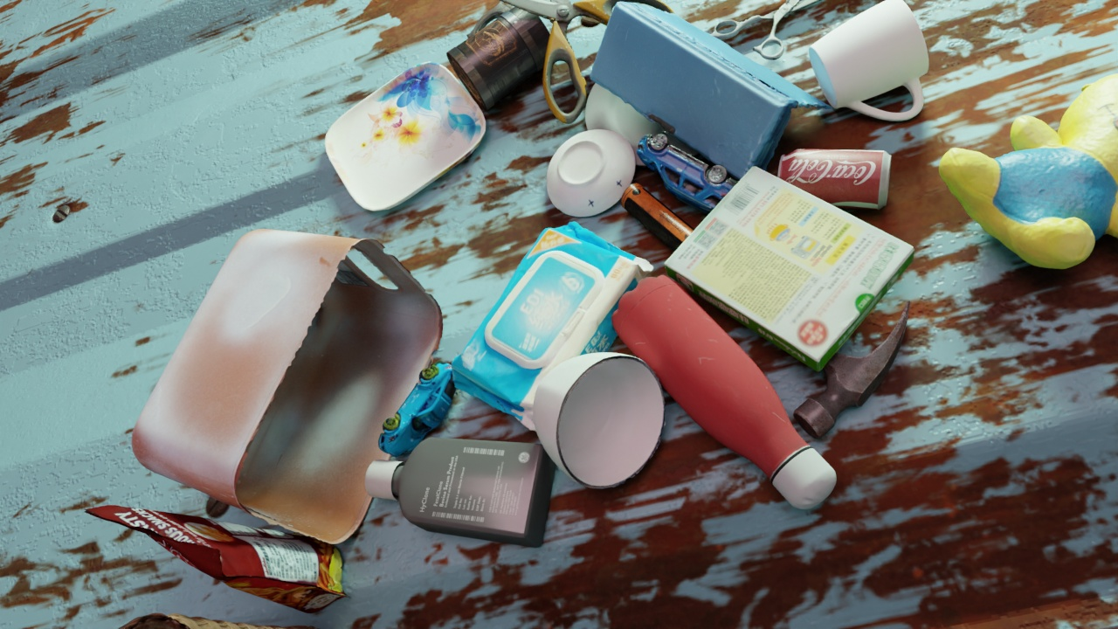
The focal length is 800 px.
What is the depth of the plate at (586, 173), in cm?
85.8
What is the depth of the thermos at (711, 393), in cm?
68.3
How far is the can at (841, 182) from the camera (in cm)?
75.3
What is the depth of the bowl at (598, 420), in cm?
69.4
